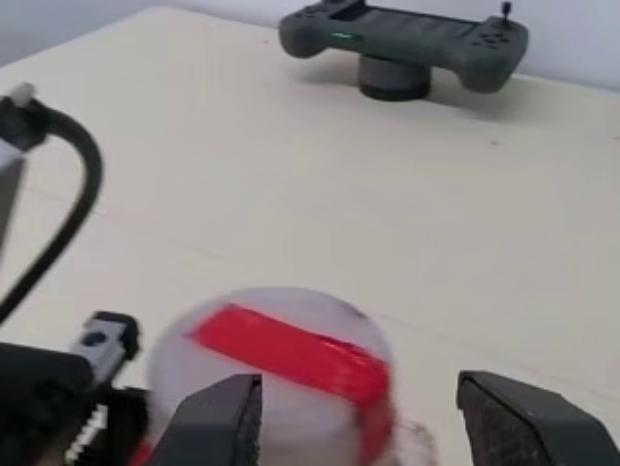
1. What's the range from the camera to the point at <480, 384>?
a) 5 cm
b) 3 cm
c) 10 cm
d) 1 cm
c
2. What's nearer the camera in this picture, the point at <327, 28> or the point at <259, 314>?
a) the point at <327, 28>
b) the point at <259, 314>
b
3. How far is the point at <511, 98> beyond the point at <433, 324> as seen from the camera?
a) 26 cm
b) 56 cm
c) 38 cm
a
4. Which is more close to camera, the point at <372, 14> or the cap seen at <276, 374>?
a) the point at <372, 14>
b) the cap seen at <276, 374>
b
